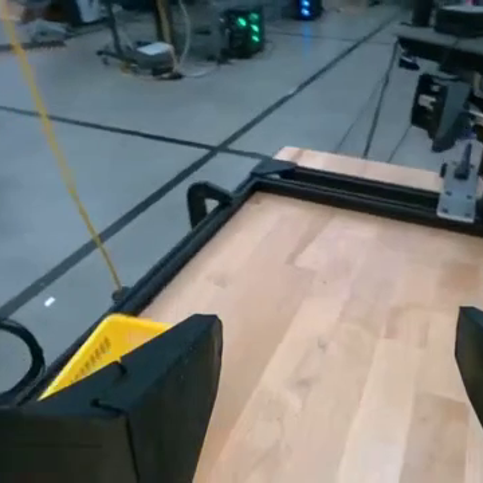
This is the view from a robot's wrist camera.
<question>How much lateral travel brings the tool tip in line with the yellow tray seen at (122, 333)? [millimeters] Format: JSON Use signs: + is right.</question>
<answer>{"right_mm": -170}</answer>
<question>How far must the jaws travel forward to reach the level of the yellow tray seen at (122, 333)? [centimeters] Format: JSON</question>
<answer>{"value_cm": 24.5}</answer>
